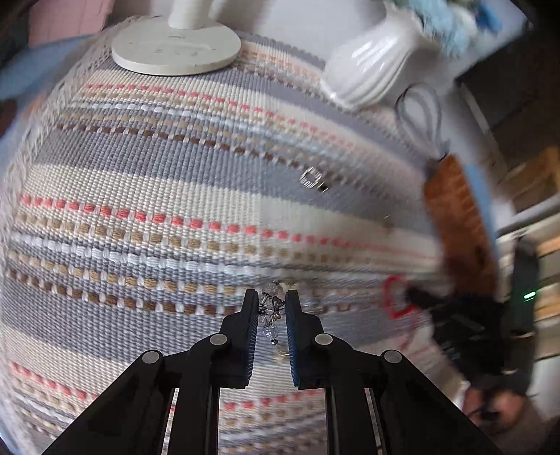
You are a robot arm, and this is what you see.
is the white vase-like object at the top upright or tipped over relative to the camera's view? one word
tipped
Find the depth of the striped woven mat seen at [151, 192]. I need it in centimeters. Round it. Write numbers in words.
fourteen centimetres
I'm trying to figure out how much farther back pixel [316, 279] is than pixel [227, 302]. Any idea in centimeters? Round it. Write numbers in words.
four centimetres
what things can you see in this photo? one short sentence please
a striped woven mat with small shiny jewelry-like pieces on it, a white round base, a white vase-like object, a brown object at the right and black gripper fingers.
Compute the depth of pixel [302, 74] in camera coordinates. I need it in centimeters. Round it. Write numbers in words.
twenty-eight centimetres
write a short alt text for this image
a black gripper reaches down toward a small shiny piece on a striped woven cloth.
